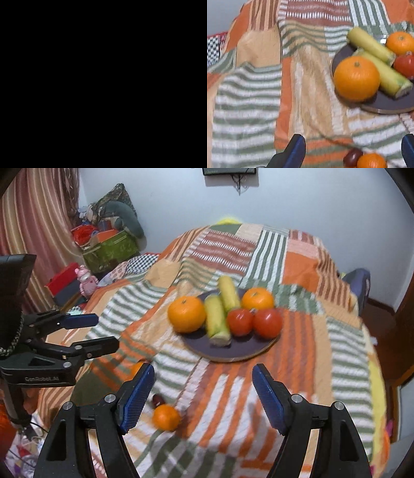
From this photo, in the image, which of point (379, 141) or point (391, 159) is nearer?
point (391, 159)

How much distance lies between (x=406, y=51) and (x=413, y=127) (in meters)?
0.14

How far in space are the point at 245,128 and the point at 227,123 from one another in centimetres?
3.6

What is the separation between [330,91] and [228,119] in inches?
7.02

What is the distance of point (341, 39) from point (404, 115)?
0.724 feet

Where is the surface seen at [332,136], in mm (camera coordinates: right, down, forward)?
(28, 70, 222)

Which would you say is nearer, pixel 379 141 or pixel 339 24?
pixel 379 141

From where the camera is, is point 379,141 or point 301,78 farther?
point 301,78

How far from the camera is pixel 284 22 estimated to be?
382mm

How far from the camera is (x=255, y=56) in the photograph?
14.83 inches

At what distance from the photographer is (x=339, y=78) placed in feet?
0.75

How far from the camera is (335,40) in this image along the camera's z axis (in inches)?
14.72

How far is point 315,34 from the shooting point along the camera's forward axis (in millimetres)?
383

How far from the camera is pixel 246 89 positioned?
30.3cm

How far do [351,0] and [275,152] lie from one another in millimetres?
454

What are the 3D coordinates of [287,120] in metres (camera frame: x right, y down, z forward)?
(-0.037, 0.054, 0.256)

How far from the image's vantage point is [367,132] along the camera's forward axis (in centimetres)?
21.5

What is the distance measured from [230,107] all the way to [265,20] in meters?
0.26

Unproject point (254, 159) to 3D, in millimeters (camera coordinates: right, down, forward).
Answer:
(-86, 104, 218)

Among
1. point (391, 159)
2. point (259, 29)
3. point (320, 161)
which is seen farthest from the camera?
point (259, 29)

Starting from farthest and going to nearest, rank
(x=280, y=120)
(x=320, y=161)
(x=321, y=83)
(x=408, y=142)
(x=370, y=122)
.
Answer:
1. (x=321, y=83)
2. (x=280, y=120)
3. (x=370, y=122)
4. (x=320, y=161)
5. (x=408, y=142)

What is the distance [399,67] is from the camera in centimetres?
24.4

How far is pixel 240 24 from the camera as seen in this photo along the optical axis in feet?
1.58
